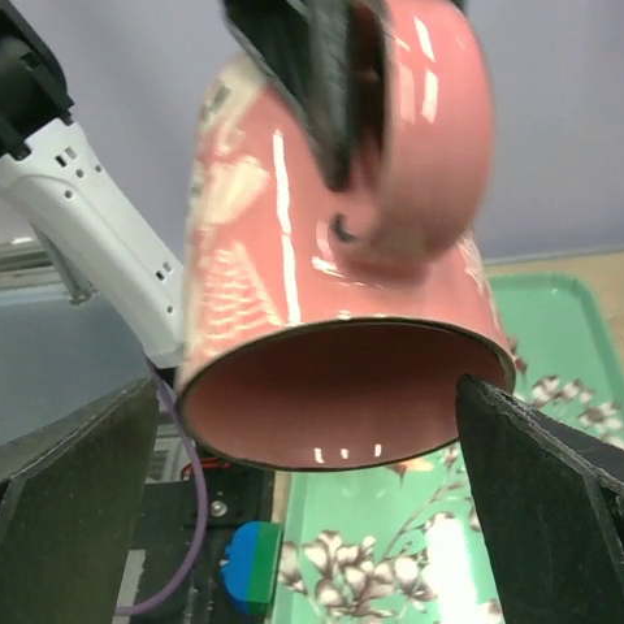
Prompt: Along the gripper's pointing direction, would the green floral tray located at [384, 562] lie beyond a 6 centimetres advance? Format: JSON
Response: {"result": true}

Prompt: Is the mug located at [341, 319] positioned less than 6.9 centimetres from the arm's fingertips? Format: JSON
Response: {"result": true}

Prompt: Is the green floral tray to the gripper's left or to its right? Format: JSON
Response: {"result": "right"}

